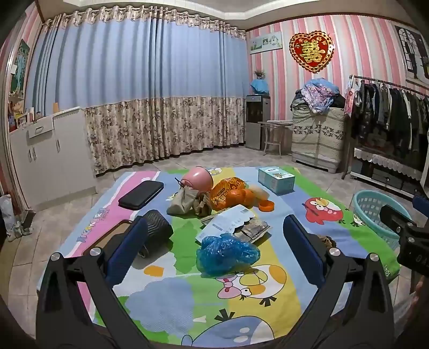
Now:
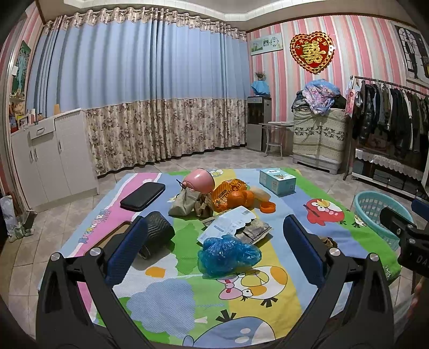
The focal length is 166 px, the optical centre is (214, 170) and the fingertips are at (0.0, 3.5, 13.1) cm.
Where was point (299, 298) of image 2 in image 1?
[298, 297]
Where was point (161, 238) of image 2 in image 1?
[159, 236]
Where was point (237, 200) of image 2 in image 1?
[235, 198]
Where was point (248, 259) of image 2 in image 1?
[247, 258]
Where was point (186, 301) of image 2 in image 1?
[184, 300]
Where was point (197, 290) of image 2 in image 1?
[195, 289]
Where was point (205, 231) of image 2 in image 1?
[204, 230]
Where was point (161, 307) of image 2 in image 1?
[160, 306]
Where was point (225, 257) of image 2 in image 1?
[224, 256]
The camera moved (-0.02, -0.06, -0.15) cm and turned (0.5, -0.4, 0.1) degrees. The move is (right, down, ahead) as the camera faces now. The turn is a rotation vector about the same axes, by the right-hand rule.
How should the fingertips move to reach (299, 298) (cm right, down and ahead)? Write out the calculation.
Same point in image 1: (298, 297)
Lens distortion: too large to triangulate
Depth: about 15.2 cm
Right of the camera: about 11.5 cm
Down from the camera: about 17.3 cm
From the fingertips = (right, down, depth) - fingertips = (11.5, 17.3, 15.2) - (0.0, 3.5, 13.1) = (11.5, 13.8, 2.1) cm
Between the fingers? no
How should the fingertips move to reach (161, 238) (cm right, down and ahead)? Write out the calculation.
Same point in image 1: (159, 236)
Lens distortion: too large to triangulate
Depth: about 25.3 cm
Right of the camera: about -8.9 cm
Down from the camera: about 11.3 cm
From the fingertips = (right, down, depth) - fingertips = (-8.9, 11.3, 25.3) - (0.0, 3.5, 13.1) = (-8.9, 7.8, 12.2) cm
Between the fingers? no
